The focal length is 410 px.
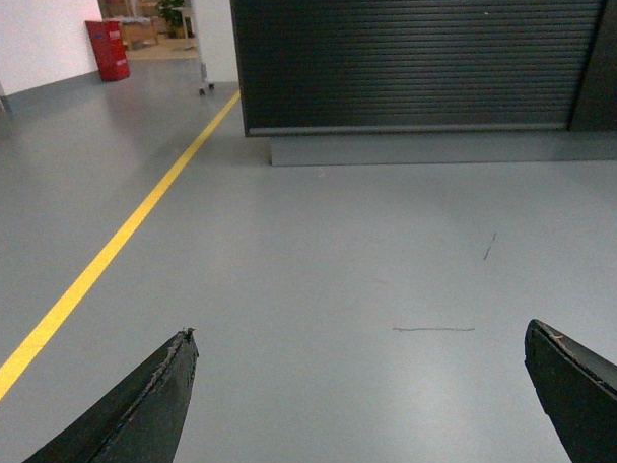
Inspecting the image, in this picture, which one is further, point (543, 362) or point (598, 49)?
point (598, 49)

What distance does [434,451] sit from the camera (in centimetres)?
66.3

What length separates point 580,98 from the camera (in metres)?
1.58

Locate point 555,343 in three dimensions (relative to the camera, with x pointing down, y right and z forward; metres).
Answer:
(0.024, 0.053, 0.085)

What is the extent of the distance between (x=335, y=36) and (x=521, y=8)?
66.7cm

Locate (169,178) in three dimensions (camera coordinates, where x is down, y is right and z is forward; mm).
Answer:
(-224, -583, 1750)

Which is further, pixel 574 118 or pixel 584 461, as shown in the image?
pixel 574 118

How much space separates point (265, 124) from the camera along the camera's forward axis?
1661mm

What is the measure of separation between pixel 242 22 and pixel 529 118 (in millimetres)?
1170

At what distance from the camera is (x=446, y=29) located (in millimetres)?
1482

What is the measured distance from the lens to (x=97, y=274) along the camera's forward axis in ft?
3.73

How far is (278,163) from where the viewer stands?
1798 millimetres

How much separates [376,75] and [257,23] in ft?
1.56

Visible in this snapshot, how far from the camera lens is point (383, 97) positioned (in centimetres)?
159.6

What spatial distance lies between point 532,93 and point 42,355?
1.80 metres

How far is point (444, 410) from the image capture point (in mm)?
725

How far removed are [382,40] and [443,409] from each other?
1.29 meters

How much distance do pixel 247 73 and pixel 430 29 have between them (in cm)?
69.2

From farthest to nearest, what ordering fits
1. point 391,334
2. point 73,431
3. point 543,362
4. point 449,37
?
point 449,37 → point 391,334 → point 543,362 → point 73,431

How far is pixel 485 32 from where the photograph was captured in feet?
4.87

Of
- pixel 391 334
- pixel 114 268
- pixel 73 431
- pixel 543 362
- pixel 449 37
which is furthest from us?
pixel 449 37

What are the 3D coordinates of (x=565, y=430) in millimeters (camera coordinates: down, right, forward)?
(43, 55, 84)

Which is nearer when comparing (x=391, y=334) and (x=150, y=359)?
(x=150, y=359)
